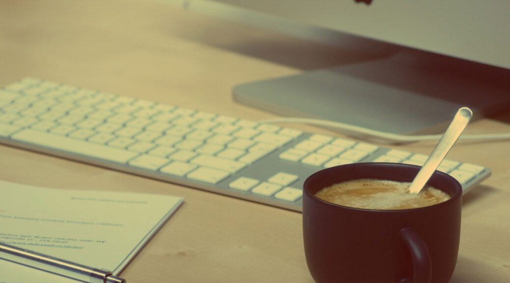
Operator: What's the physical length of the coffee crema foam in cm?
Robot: ~7.5cm
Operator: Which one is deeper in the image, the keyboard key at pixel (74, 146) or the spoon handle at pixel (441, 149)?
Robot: the keyboard key
